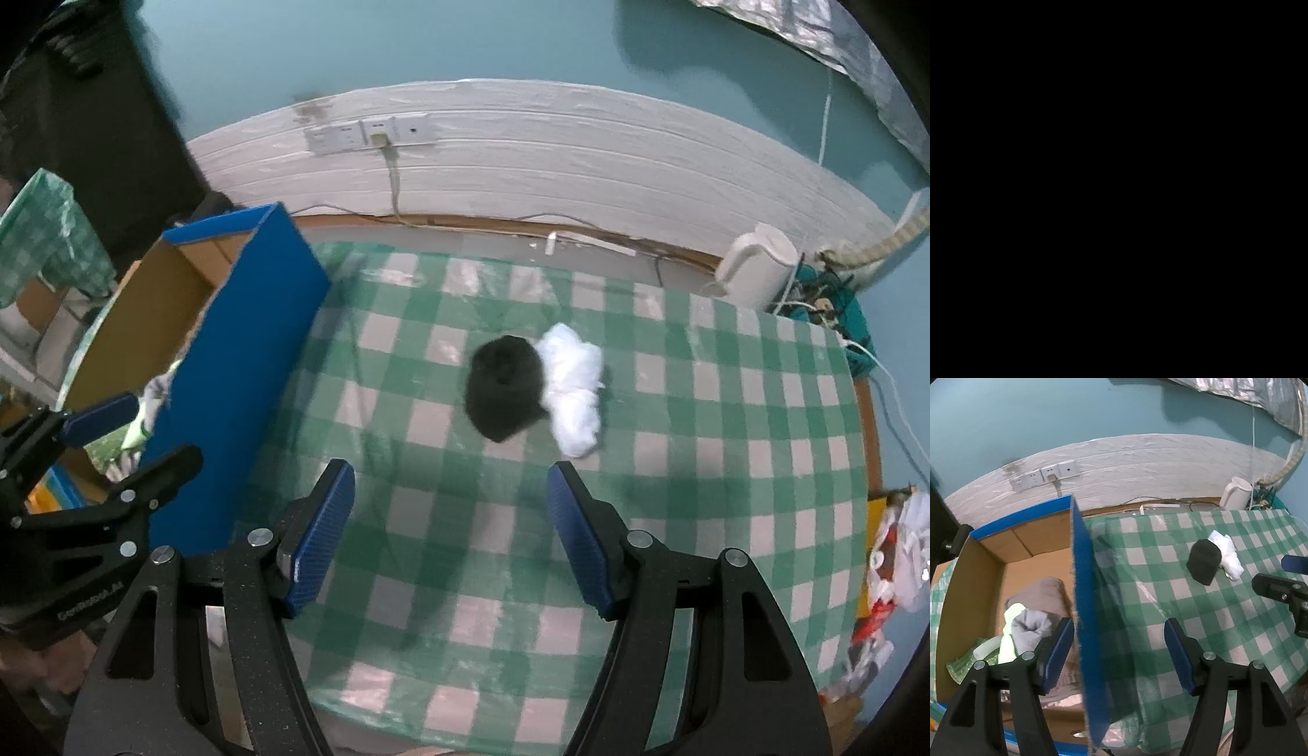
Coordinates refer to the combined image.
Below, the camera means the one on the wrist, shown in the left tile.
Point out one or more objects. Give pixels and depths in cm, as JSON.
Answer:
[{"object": "checked tabletop", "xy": [725, 465], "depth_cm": 23.0}, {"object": "rolled black sock", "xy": [503, 388], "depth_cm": 22.9}]

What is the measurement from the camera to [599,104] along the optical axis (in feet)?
1.66

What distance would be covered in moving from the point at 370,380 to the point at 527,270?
168 millimetres

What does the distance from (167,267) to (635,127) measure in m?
0.83

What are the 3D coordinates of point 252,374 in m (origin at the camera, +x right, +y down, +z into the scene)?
(-0.153, -0.002, 0.250)

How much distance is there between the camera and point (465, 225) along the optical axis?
88.3cm

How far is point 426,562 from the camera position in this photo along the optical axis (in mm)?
227

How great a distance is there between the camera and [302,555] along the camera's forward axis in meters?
0.07

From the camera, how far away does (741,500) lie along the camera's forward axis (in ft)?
0.70

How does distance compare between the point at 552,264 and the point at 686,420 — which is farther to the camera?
the point at 552,264

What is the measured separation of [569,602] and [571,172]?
789 mm

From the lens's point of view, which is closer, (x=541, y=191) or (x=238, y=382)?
(x=238, y=382)

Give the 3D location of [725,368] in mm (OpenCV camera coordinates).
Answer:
(254, -8, 259)

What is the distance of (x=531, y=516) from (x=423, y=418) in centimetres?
11.0

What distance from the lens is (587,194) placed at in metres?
0.71

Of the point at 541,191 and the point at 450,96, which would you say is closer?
the point at 450,96

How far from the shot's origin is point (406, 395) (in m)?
0.28

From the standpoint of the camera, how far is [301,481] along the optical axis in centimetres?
24.7
